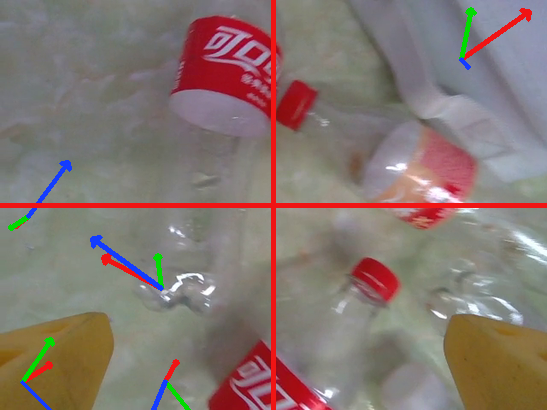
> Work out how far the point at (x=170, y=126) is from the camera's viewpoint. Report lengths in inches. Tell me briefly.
Close to 9.0 inches.
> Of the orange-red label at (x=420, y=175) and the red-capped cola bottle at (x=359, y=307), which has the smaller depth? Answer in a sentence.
That would be the orange-red label.
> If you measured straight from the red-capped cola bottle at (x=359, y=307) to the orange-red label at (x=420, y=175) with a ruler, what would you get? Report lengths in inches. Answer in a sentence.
I'd say 4.1 inches.
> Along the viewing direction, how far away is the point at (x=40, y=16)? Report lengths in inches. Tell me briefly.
Close to 8.7 inches.
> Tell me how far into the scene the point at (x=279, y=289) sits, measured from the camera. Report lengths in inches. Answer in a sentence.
That's 9.1 inches.
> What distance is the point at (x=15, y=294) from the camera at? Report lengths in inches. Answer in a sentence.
The depth is 7.7 inches.
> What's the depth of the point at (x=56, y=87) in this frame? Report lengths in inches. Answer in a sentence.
Its depth is about 8.5 inches.
